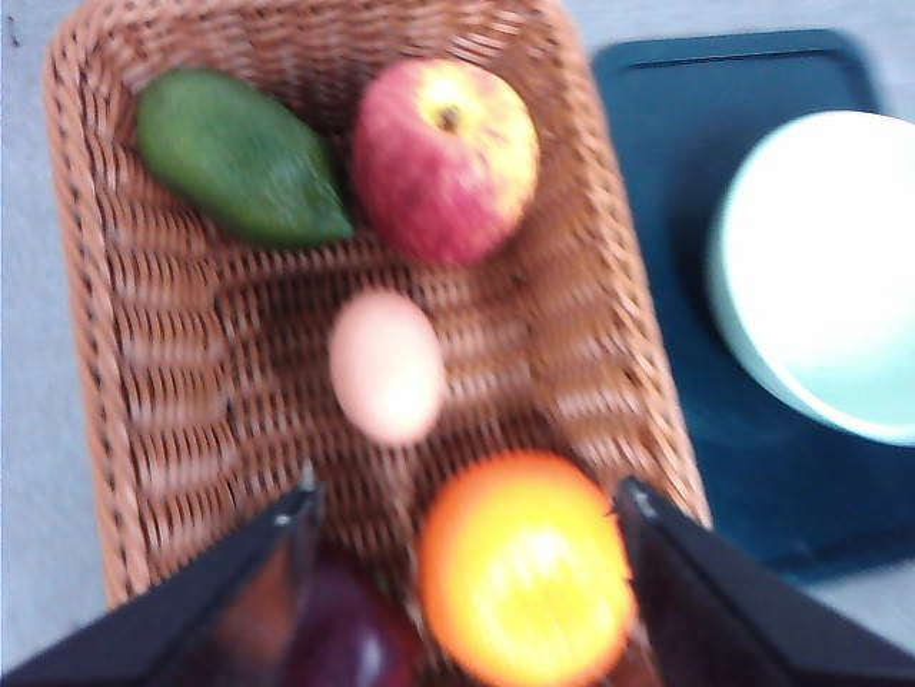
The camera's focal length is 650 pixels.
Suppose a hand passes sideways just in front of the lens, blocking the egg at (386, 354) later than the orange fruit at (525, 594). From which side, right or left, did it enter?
Right
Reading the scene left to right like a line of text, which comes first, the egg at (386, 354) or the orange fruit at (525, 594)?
The egg
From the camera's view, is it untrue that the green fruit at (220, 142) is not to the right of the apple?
No
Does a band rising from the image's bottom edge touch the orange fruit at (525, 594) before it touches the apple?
Yes
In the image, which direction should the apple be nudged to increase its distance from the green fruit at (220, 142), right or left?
Right
